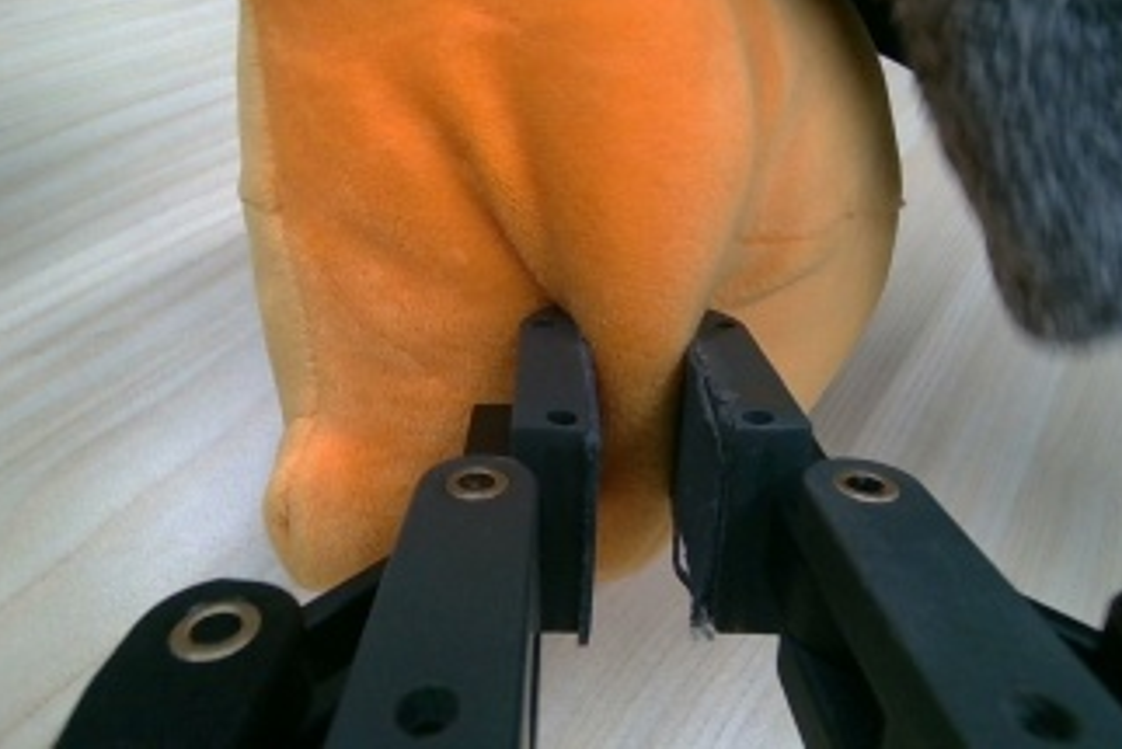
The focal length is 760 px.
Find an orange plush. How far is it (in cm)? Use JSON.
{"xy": [562, 99], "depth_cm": 8.6}
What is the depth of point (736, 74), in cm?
8.9
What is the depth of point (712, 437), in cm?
8.0
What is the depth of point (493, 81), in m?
0.088
